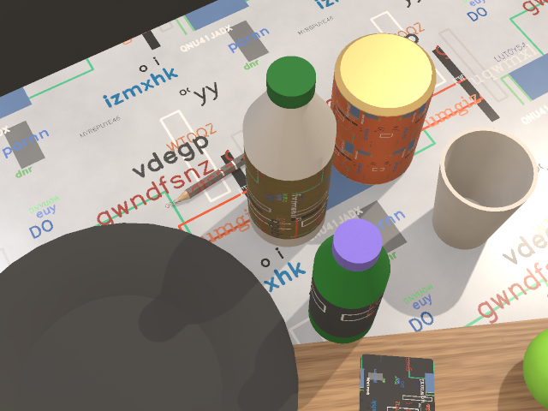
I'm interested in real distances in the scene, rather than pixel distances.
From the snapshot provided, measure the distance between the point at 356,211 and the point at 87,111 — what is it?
250 millimetres

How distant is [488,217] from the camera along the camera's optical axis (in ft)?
1.771

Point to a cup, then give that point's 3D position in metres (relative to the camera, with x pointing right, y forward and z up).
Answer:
(483, 181), at (0.164, 0.604, 0.018)

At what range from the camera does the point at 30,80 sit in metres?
0.821

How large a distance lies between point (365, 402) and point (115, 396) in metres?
0.180

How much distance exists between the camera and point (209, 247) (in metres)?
0.592

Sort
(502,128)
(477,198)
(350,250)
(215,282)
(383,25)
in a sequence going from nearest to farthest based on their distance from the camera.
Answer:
(350,250) < (215,282) < (477,198) < (502,128) < (383,25)

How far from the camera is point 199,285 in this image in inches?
23.05

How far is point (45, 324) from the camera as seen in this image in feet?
1.896

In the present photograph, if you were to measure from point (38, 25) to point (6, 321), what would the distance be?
1.084 feet

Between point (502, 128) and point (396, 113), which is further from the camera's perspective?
point (502, 128)

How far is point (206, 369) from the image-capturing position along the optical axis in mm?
563

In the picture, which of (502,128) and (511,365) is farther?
(502,128)

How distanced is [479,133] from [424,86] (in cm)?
5.4

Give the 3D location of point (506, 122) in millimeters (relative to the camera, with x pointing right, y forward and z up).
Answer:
(201, 665, 71)

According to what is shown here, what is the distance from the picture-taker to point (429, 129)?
0.662 m

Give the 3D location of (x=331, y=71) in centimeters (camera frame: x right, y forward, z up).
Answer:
(5.2, 69.0, 12.0)

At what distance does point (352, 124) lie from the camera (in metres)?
0.567
